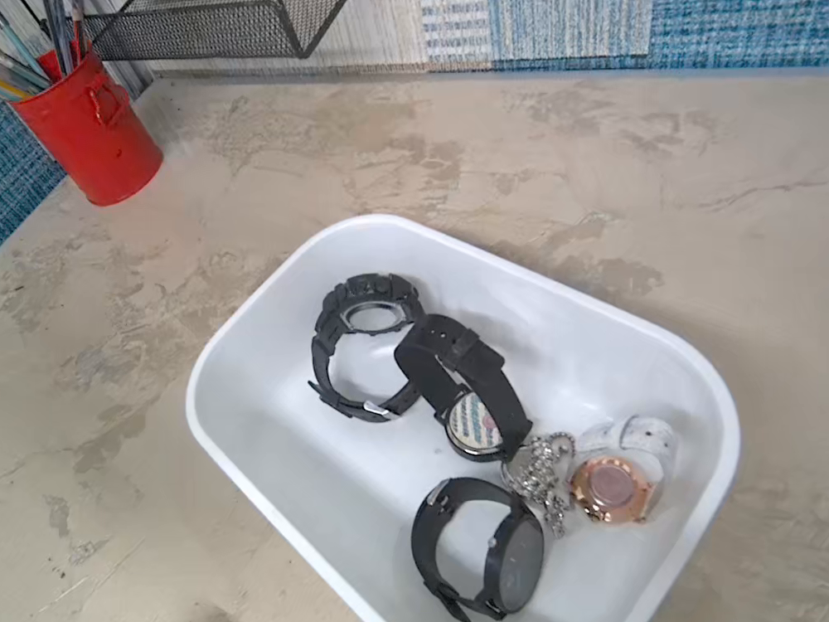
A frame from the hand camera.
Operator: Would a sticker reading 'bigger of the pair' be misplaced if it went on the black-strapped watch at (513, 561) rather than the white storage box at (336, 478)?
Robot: Yes.
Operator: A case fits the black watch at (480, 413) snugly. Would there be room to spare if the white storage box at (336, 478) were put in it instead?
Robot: No.
